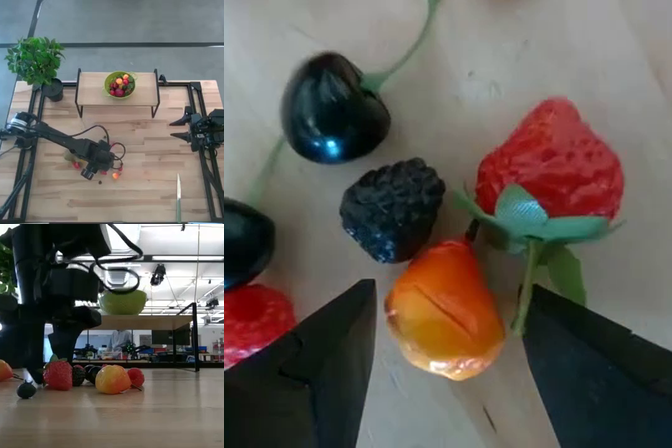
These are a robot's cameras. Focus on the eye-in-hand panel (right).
**Camera distance of the small orange fruit at (442, 322)? Tell me briefly.**
About 3.5 inches.

**How far is it from pixel (479, 127) over to the blackberry at (392, 208)? Tell me briefly.**
Roughly 1.3 inches in a straight line.

**From pixel (584, 52), how far is the small orange fruit at (442, 322)? Answer in a sentence.**
The distance is about 3.0 inches.

**Estimate how far from the lens pixel (479, 127) is. Tell me briefly.**
4.2 inches from the camera.

**What's the camera's distance to pixel (442, 356)? Tell me briefly.**
3.5 inches from the camera.

**By how much does the camera's distance to pixel (426, 295) exceed its distance to pixel (615, 362)? Tell me briefly.**
Roughly 0.9 inches.

